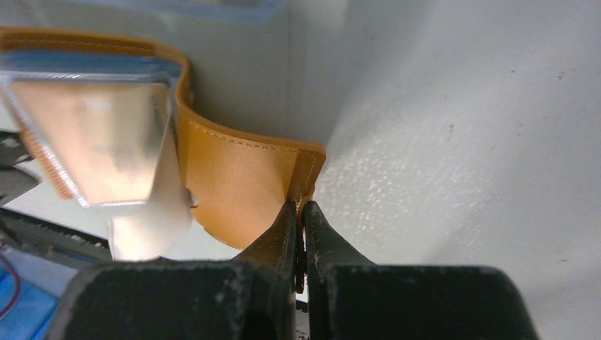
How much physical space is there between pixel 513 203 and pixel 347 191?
0.253ft

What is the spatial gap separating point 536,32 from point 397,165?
6.9cm

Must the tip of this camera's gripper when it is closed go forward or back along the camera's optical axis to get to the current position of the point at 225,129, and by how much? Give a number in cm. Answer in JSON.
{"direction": "back", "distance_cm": 2.6}

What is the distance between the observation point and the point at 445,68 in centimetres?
10.4

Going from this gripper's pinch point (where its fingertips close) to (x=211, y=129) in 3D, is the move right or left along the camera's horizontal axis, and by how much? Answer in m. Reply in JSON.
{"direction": "left", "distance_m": 0.036}

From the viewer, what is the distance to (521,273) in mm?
175

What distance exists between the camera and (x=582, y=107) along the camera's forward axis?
0.333 ft

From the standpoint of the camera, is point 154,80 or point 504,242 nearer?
point 154,80

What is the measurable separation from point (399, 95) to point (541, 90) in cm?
4.6

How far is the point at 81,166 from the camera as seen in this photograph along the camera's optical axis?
14.9 cm

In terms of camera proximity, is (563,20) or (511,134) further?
(511,134)

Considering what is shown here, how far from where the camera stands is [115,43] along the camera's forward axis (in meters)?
0.123

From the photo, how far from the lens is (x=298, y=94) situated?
127 mm

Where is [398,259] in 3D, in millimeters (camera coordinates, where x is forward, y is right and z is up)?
(199, 63, -58)

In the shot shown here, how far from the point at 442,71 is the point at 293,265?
0.083 meters

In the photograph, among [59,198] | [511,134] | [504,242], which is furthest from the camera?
[59,198]

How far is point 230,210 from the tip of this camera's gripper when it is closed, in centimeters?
3.9

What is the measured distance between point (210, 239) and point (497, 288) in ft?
0.790

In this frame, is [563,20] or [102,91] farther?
[102,91]

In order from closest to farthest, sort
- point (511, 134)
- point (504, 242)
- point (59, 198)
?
point (511, 134) → point (504, 242) → point (59, 198)

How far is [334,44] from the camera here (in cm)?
10.8

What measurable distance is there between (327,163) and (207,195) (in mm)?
64

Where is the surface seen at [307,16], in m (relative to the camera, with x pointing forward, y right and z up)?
(0.103, 0.001, 0.053)

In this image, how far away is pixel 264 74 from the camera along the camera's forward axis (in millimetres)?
124

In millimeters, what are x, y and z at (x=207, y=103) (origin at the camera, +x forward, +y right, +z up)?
(143, -45, 32)

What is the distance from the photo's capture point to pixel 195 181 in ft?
0.506

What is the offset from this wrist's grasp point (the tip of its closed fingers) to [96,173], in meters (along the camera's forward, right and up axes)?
(0.004, -0.104, 0.016)
